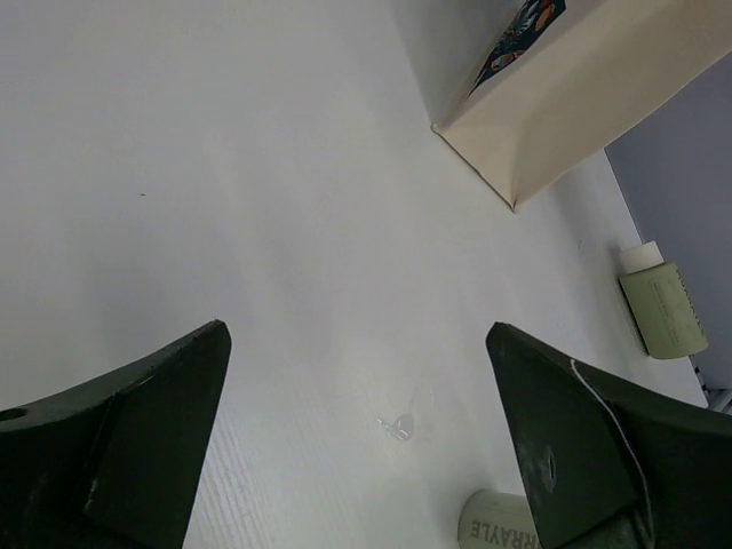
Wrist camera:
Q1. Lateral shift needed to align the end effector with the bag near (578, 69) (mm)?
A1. right by 199mm

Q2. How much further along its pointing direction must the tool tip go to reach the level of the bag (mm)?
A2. around 342mm

